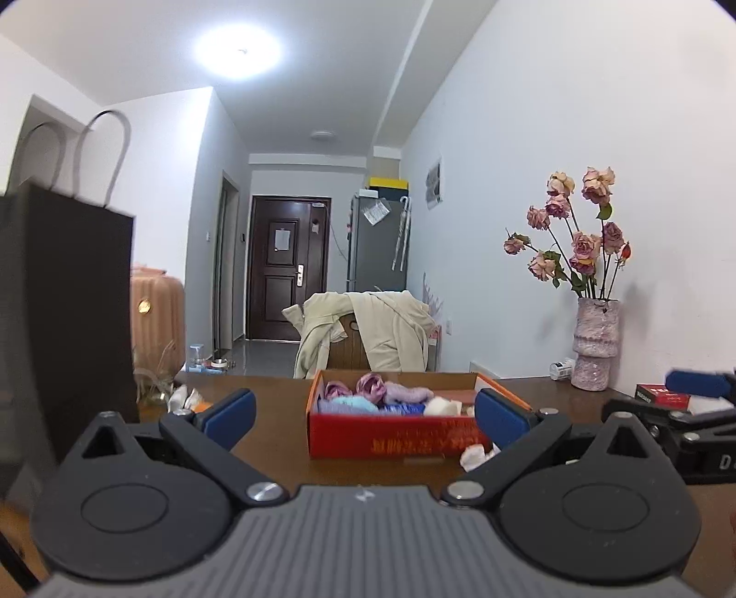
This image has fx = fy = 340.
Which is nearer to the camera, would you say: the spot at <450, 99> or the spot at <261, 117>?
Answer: The spot at <450, 99>.
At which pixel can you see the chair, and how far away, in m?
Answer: <347, 353>, 1.3 metres
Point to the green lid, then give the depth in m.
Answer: Not in frame.
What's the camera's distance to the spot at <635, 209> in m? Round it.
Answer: 0.7 metres.
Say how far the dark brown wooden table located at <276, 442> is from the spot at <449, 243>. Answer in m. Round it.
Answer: 1.9 metres.
